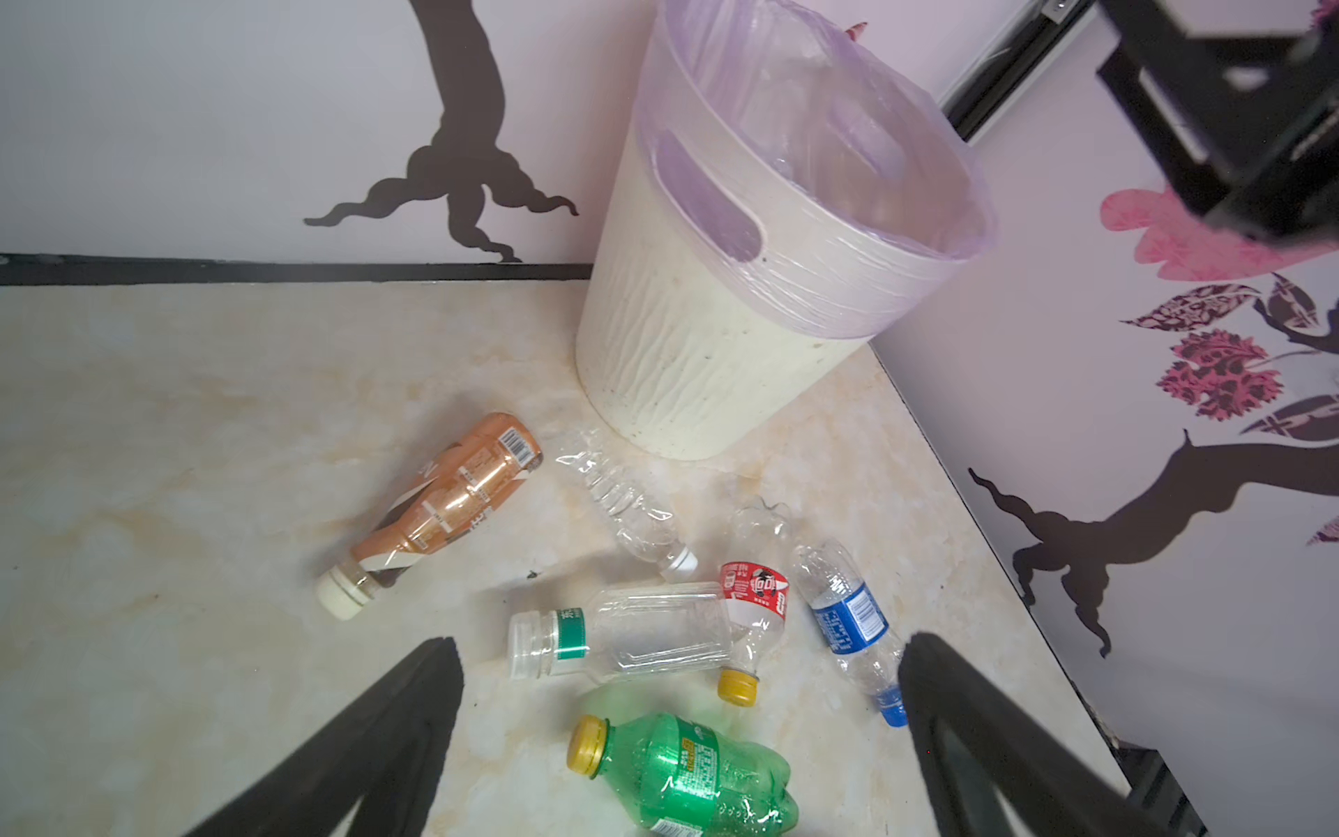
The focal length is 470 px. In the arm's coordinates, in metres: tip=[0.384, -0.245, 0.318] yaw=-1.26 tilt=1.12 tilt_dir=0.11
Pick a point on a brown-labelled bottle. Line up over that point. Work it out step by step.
Brown-labelled bottle: at (448, 507)
Going straight down, the gripper lands at: (503, 732)
Error right in the image ≈ -0.068 m
Error up in the image ≈ 0.123 m
Image right, in the arm's axes = (cos(yaw), sin(yaw)) = (cos(-1.26), sin(-1.26)) = (0.306, -0.952)
Image up, in the arm's axes = (-sin(yaw), cos(yaw)) = (0.952, 0.306)
Move = error right × image right + error up × image up = -0.068 × (0.306, -0.952) + 0.123 × (0.952, 0.306) = (0.096, 0.102) m
Target = tip + move = (0.384, -0.245) + (0.096, 0.102) = (0.480, -0.143) m
Distance to move = √(0.096² + 0.102²) = 0.140 m
Already lined up (within 0.02 m)? 0.140 ≥ 0.02, so no
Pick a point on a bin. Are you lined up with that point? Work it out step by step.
Bin: at (688, 347)
Going straight down, the gripper lands at: (503, 732)
Error right in the image ≈ 0.070 m
Error up in the image ≈ 0.214 m
Image right, in the arm's axes = (cos(yaw), sin(yaw)) = (cos(-1.26), sin(-1.26)) = (0.306, -0.952)
Image up, in the arm's axes = (-sin(yaw), cos(yaw)) = (0.952, 0.306)
Move = error right × image right + error up × image up = 0.070 × (0.306, -0.952) + 0.214 × (0.952, 0.306) = (0.225, -0.001) m
Target = tip + move = (0.384, -0.245) + (0.225, -0.001) = (0.609, -0.246) m
Distance to move = √(0.225² + (-0.001)²) = 0.225 m
Lined up (within 0.02 m)? 0.225 ≥ 0.02, so no
